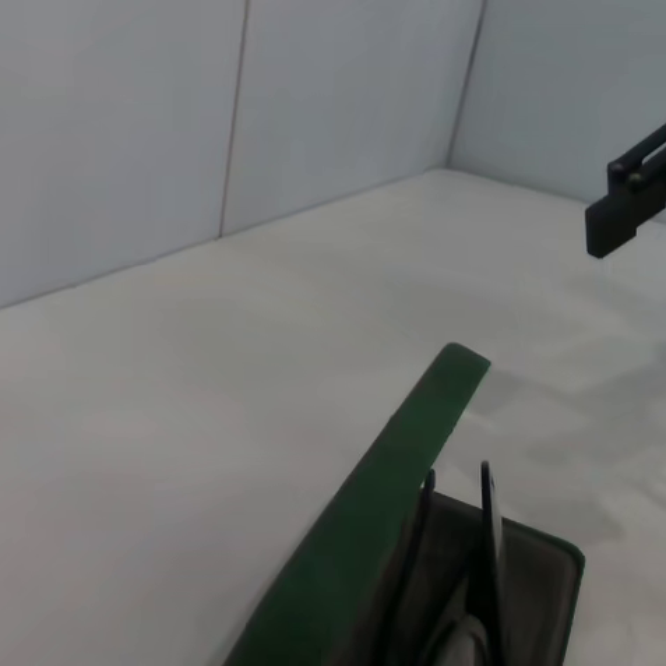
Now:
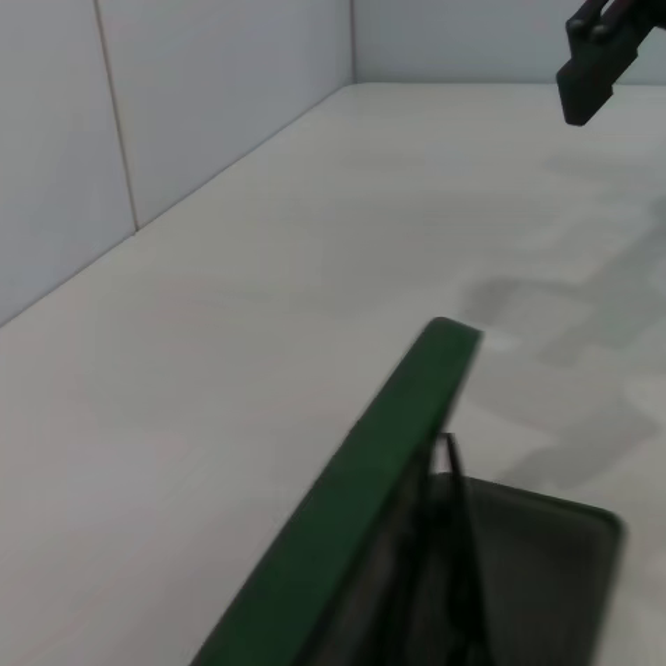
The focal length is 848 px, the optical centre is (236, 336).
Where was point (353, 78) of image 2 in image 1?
[446, 163]
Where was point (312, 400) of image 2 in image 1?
[345, 417]
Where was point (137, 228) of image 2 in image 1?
[220, 235]
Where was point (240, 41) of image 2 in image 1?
[355, 98]
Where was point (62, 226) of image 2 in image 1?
[156, 212]
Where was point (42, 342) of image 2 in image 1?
[113, 306]
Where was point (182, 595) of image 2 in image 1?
[195, 539]
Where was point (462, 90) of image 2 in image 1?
[544, 200]
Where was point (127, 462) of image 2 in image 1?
[169, 422]
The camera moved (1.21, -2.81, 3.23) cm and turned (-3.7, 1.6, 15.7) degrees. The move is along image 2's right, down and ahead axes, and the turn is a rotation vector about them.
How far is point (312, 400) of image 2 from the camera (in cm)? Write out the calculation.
In image 1: (345, 417)
Lens distortion: small
Corrected for the turn = (345, 417) rotated by (3.7, -1.6, -15.7) degrees = (331, 333)
Shift in y = 333 - 400 = -67 px
Pixels from centre = 333 - 336 = -3 px
Depth = (focal length × move down - pixels from centre × move ahead) / shift = (848 × (-2.81) - (-3) × 3.23) / (-67) = (-2382.88 - (-9.69)) / (-67) = -2373.19 / (-67) = 35.4 cm
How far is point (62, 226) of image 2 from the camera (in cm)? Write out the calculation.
In image 1: (156, 212)
Lens distortion: small
Corrected for the turn = (156, 212) rotated by (3.7, -1.6, -15.7) degrees = (93, 186)
Shift in y = 186 - 226 = -40 px
Pixels from centre = 186 - 336 = -150 px
Depth = (focal length × move down - pixels from centre × move ahead) / shift = (848 × (-2.81) - (-150) × 3.23) / (-40) = (-2382.88 - (-484.5)) / (-40) = -1898.38 / (-40) = 47.5 cm
